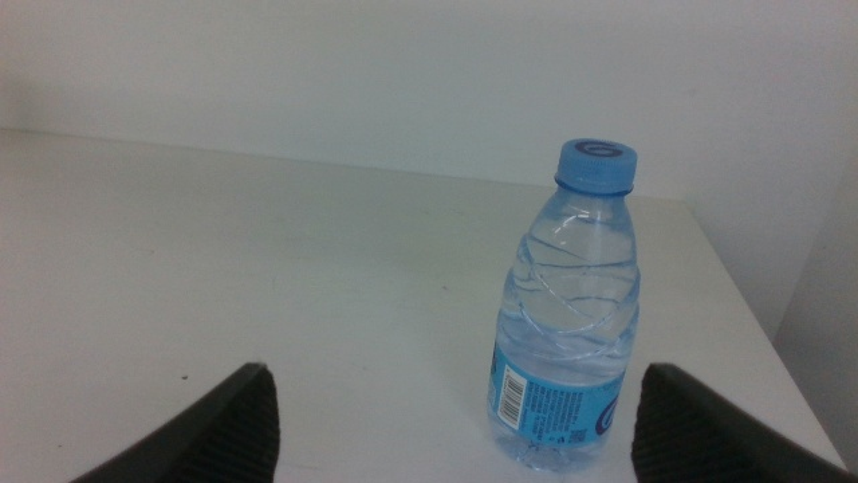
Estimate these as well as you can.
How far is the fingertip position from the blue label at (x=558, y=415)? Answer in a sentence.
The distance separating the blue label at (x=558, y=415) from the fingertips is 17.4 centimeters.
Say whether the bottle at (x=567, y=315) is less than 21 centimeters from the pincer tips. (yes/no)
Yes.
